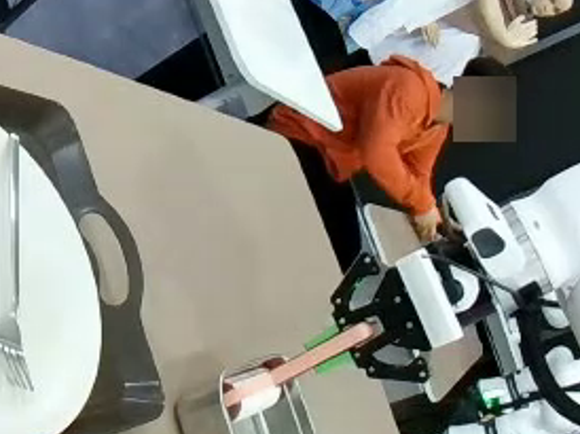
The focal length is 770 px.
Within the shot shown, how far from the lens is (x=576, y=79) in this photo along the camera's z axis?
4.555m

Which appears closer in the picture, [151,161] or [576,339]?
[576,339]

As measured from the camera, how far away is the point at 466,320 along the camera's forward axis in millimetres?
616

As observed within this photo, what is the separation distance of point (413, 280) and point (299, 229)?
59.8cm

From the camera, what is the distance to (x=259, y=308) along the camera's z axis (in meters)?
0.929

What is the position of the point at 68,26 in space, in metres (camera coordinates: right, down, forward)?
(-0.734, -0.654, 2.476)

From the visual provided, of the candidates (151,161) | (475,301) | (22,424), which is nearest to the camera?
(22,424)

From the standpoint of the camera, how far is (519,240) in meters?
0.629

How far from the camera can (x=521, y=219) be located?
0.636 meters

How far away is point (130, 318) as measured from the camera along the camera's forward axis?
63.4 centimetres

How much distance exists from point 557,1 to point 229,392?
8.847 feet

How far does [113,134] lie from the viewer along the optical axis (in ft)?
2.524

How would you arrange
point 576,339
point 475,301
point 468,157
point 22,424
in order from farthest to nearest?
point 468,157
point 576,339
point 475,301
point 22,424

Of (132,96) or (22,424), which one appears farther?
(132,96)

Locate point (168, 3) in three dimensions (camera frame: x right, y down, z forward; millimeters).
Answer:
(-532, -975, 3373)

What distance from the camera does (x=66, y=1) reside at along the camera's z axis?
2.541 m

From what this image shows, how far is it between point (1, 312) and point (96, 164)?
252 millimetres

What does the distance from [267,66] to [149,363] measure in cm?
90.4

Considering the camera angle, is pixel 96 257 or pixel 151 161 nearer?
pixel 96 257

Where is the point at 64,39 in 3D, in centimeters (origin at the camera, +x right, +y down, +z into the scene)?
(-73.1, -59.6, 241.9)

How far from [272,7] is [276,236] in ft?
2.533

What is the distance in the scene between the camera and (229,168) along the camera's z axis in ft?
3.366

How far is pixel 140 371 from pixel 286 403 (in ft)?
0.730
